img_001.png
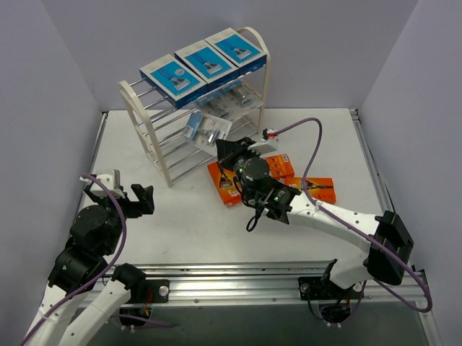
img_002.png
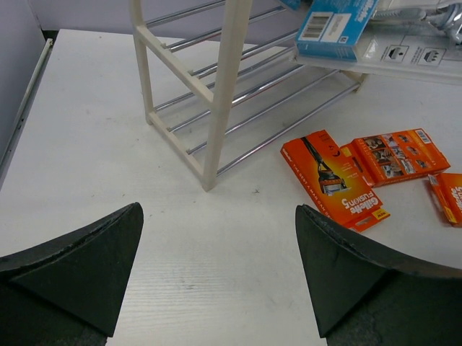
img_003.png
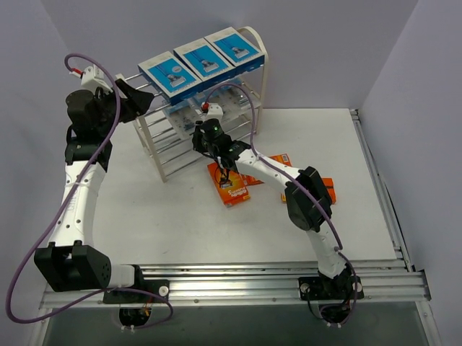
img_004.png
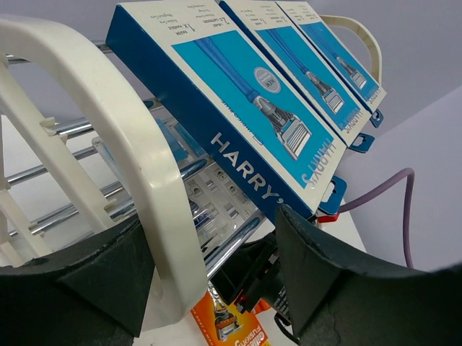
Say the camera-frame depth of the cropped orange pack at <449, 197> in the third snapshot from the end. 0.510 metres
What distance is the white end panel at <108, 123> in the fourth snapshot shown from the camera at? 0.096 metres
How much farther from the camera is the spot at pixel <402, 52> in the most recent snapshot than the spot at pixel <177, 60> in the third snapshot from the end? 0.251 metres
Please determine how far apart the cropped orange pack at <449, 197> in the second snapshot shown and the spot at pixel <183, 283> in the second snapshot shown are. 0.492 metres
